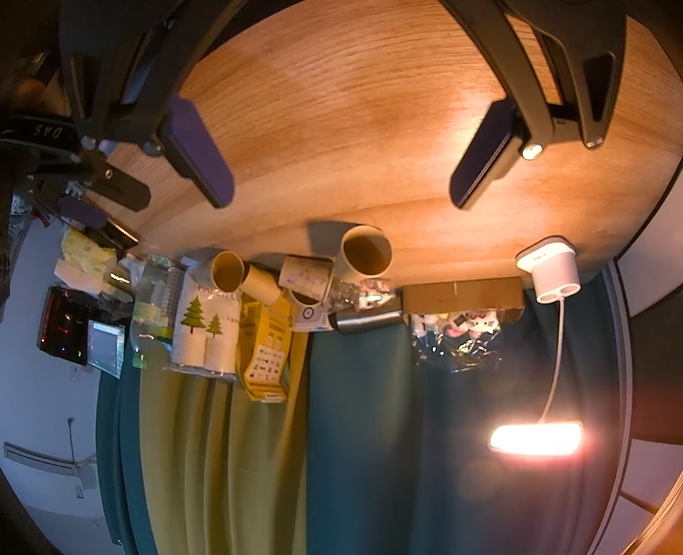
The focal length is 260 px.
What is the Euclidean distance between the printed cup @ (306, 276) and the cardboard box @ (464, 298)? 0.307 metres
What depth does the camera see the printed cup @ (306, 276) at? 0.425 metres
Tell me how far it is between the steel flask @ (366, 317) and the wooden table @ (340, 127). 0.427 metres
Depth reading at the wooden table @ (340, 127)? 0.210 metres
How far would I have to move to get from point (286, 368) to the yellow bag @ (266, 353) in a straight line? 0.098 metres
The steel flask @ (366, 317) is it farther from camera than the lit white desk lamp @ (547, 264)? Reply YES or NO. YES
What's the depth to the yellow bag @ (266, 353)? 0.562 metres
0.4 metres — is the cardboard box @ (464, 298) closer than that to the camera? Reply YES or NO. NO
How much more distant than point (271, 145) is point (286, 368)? 0.402 metres
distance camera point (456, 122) 0.187 metres
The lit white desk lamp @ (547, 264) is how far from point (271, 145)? 0.437 metres
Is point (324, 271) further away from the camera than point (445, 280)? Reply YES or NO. NO
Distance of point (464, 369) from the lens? 0.507 metres
